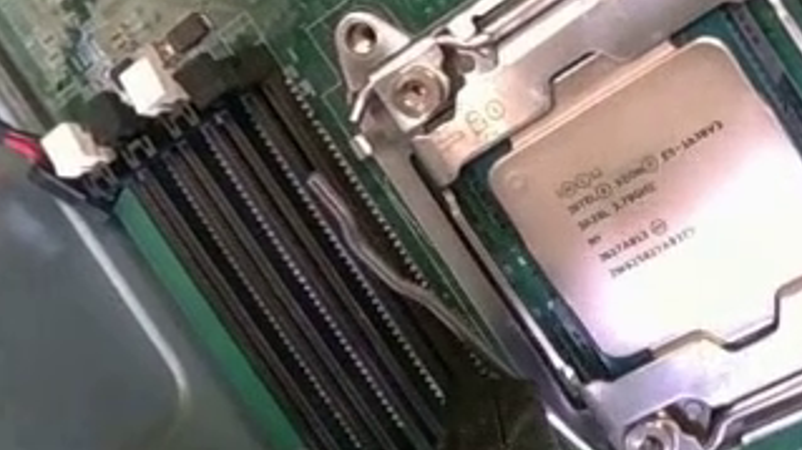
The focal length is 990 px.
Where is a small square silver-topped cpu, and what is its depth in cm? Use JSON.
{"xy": [664, 202], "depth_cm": 15.1}
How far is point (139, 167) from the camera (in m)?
0.17
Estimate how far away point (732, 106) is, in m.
0.14
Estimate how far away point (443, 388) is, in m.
0.18
